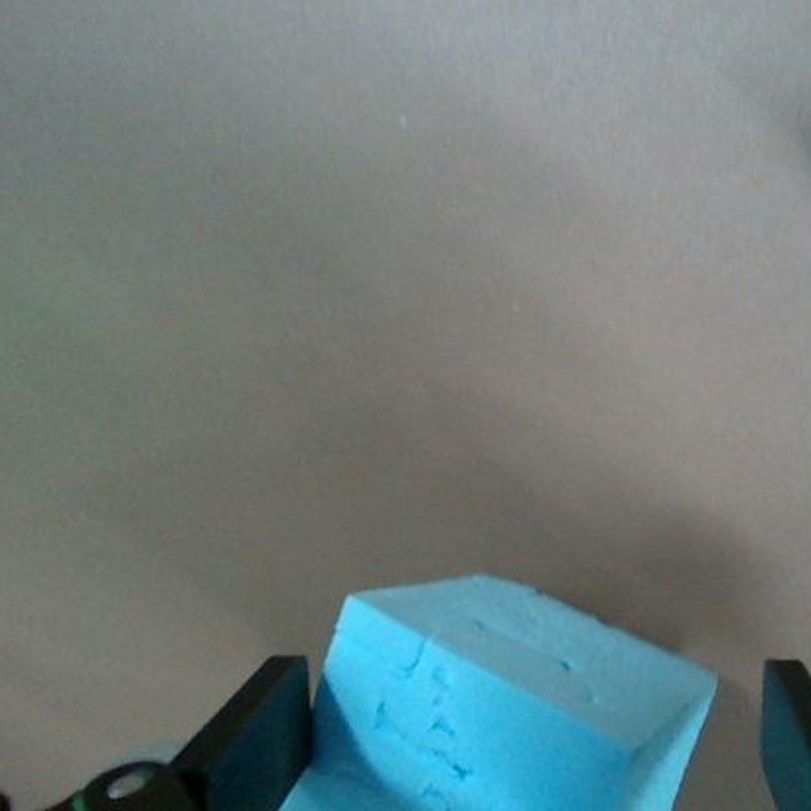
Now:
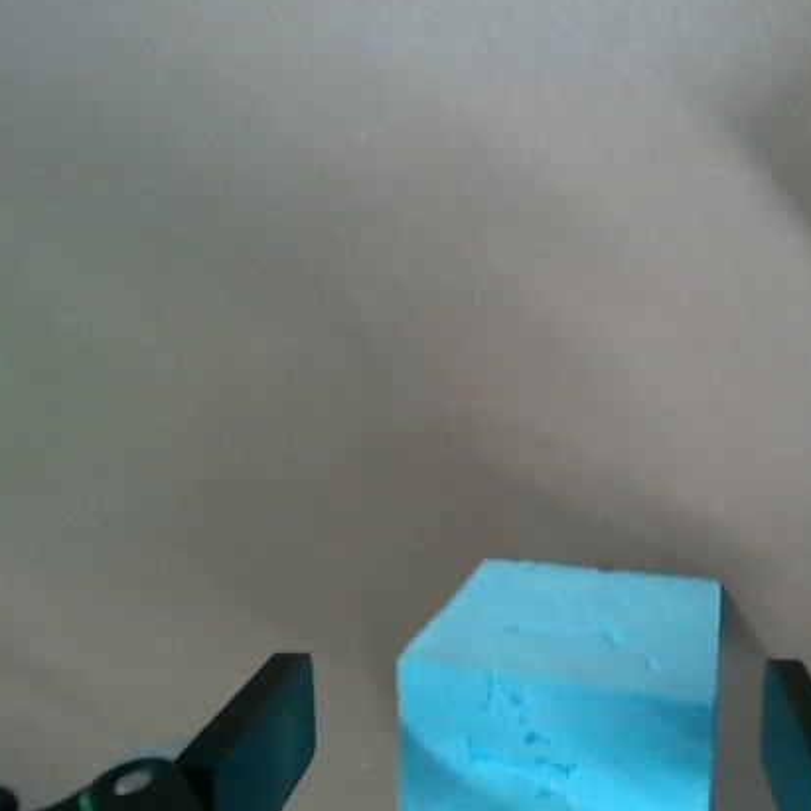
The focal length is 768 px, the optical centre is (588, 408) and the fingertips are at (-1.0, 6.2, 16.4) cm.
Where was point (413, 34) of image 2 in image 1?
[467, 18]
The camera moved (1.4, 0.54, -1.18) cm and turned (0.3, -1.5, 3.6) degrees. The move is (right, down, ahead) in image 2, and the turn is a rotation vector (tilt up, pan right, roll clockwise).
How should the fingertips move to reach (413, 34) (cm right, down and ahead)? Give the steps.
In image 1: (467, 18)
Lens distortion: small
Without the rotation = (467, 18) rotated by (-0.3, 1.5, -3.6) degrees = (464, 32)
Parallax in x = 464 - 413 = 51 px
Pixels from centre = 464 - 588 = -124 px
Depth = (focal length · move right - pixels from centre · move ahead) / parallax = (768 · 1.4 - (-124) · (-1.18)) / 51 = (1075.2 - 146.32) / 51 = 928.88 / 51 = 18.2 cm
Right of the camera = (x - centre x) · depth / focal length = (413 - 588) · 18.2 / 768 = -4.1 cm
Down from the camera = (y - centre y) · depth / focal length = (34 - 408) · 18.2 / 768 = -8.9 cm
Offset = (right, down, depth) - fingertips = (-4.1, -8.9, 18.2) - (-1.0, 6.2, 16.4) = (-3.1, -15.1, 1.8) cm
Between the fingers? no
